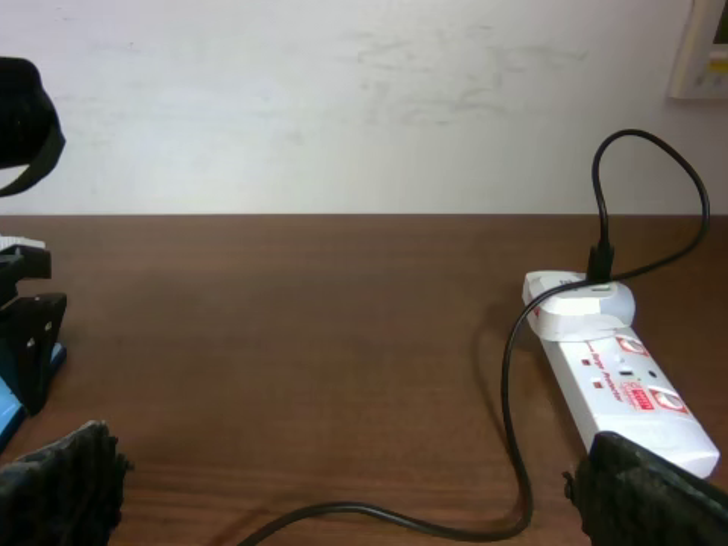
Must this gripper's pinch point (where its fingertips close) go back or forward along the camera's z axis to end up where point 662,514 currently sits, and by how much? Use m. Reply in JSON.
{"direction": "back", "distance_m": 0.023}

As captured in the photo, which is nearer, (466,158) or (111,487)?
(111,487)

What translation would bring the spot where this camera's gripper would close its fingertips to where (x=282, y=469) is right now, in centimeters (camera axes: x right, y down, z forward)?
(-4.6, 8.3, 19.8)

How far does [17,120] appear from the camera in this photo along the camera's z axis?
11.71 inches

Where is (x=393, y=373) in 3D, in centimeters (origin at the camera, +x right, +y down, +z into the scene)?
(2.2, 7.5, 36.6)

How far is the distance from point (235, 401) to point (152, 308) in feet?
0.509

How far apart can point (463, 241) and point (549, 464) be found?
0.303 meters

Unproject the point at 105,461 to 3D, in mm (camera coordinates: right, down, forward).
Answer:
(-48, 35, 89)

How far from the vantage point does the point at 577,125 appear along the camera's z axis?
1.871ft

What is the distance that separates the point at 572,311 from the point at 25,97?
388mm

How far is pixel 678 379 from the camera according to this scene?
0.360 metres

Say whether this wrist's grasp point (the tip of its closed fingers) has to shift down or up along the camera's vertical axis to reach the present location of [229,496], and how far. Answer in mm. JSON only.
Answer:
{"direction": "down", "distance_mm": 92}

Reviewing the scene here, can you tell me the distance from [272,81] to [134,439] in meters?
0.404

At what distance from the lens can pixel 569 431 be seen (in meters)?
0.318

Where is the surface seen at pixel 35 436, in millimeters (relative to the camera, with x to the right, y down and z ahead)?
(-214, 106, 313)

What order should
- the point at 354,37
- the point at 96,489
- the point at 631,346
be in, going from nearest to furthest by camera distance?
the point at 96,489, the point at 631,346, the point at 354,37

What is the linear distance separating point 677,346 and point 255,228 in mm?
445

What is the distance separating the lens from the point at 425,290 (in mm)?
470

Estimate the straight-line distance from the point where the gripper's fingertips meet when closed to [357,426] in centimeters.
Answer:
23.6

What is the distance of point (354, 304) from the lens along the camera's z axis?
449 mm

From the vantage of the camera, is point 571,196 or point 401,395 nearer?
point 401,395

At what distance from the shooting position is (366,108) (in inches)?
22.23

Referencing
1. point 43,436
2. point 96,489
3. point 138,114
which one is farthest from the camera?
point 138,114

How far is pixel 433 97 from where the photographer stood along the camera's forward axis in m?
0.558

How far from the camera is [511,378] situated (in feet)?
1.191

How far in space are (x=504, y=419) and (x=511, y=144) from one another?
1.201 ft

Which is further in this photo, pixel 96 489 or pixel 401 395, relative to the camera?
pixel 401 395
